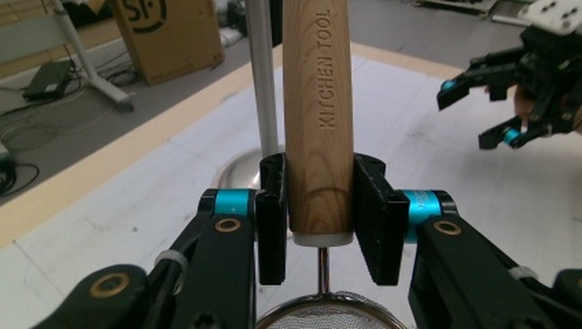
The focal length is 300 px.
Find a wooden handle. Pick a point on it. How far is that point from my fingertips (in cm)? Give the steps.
Where the fingertips would meet: at (318, 181), depth ~ 11.2 cm
Wooden handle: at (316, 33), depth ~ 8.9 cm
Ahead = object depth - fingertip depth = 8.9 - 11.2 = -2.3 cm
Right of the fingertips ~ -0.3 cm
Down from the fingertips ~ -4.6 cm
Total distance = sqrt(ahead**2 + right**2 + down**2) = sqrt((-2.3)**2 + (-0.3)**2 + (-4.6)**2) = 5.2 cm
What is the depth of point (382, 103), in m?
0.495
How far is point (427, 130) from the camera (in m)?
0.443
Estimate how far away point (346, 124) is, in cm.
9.1
